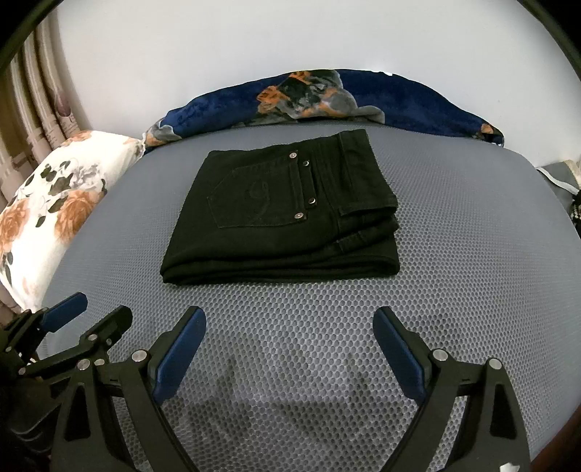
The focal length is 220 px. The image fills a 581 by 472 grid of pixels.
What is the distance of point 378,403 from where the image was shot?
0.136 m

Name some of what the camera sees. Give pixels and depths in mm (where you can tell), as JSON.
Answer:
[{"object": "white floral pillow", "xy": [47, 211]}, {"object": "grey mesh mattress", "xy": [454, 272]}, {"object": "navy blanket", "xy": [399, 98], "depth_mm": 364}]

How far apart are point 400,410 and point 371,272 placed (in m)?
0.132

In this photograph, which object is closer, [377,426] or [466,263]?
[377,426]

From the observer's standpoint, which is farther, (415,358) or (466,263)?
(466,263)

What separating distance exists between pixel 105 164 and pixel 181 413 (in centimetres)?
65.3

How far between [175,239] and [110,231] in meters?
0.229

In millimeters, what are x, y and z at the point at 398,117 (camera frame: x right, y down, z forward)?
(239, -280, 386)

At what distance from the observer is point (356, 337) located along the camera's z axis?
0.575 feet

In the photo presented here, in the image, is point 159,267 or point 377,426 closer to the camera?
point 377,426

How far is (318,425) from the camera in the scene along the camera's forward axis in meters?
0.134

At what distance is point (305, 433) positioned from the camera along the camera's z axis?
131 mm

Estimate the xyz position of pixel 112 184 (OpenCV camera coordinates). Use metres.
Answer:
(-0.496, -0.175, 0.469)

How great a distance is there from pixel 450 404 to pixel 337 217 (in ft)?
0.576

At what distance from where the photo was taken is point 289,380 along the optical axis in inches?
6.35

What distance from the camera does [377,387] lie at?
0.478 ft

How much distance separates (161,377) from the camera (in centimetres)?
5.9

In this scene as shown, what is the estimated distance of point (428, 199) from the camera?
261 millimetres
